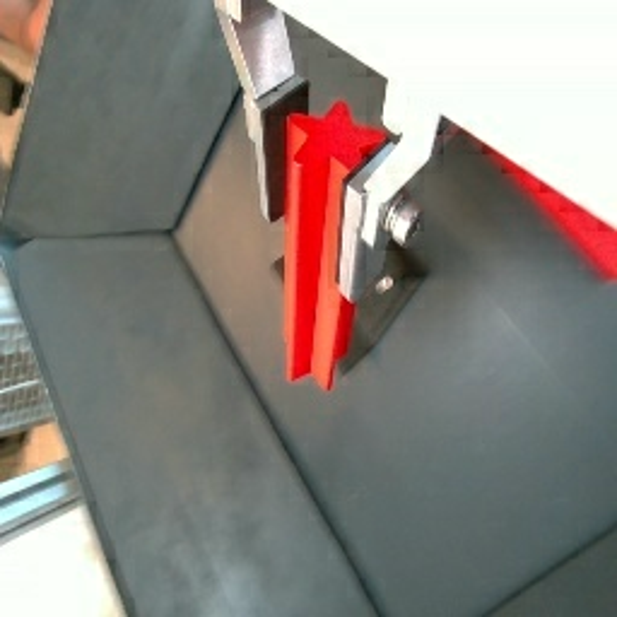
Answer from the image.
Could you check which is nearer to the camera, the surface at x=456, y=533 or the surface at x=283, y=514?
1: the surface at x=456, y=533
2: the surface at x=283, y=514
1
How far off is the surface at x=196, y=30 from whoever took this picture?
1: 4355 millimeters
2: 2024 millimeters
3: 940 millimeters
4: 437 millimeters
4
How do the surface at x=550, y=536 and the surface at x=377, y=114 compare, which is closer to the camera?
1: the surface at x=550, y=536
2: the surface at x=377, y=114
1
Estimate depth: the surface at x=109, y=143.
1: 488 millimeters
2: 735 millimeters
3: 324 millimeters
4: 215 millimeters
1
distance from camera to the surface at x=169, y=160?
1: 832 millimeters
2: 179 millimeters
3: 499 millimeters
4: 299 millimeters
3
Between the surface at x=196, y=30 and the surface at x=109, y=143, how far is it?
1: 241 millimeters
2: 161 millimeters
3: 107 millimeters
2
